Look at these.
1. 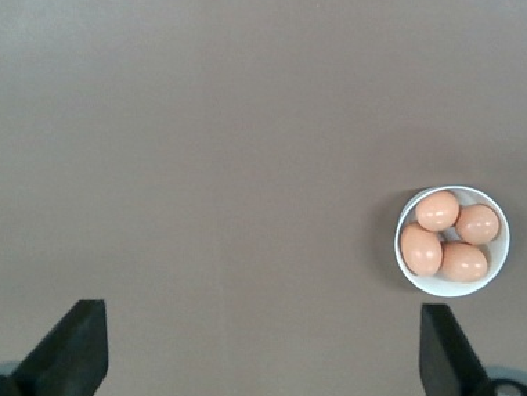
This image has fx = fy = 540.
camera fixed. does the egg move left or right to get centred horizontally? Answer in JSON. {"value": "left"}
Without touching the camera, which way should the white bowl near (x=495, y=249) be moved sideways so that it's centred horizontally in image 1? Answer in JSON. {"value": "left"}
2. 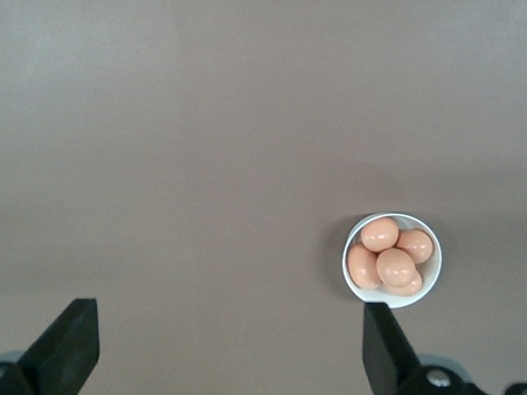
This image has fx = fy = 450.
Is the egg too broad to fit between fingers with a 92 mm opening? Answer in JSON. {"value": false}
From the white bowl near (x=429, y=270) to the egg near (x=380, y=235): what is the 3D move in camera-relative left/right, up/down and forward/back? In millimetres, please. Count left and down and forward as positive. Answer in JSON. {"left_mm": 63, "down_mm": -45, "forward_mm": -12}
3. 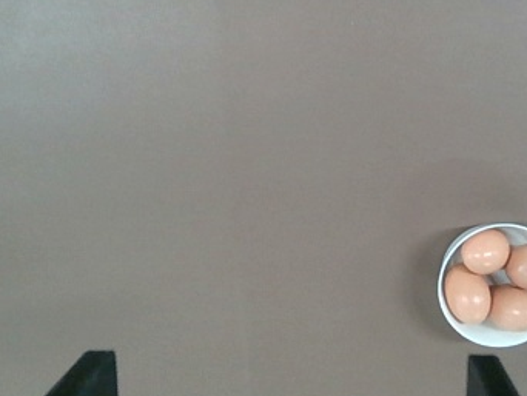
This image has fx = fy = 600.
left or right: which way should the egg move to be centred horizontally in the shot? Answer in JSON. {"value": "left"}
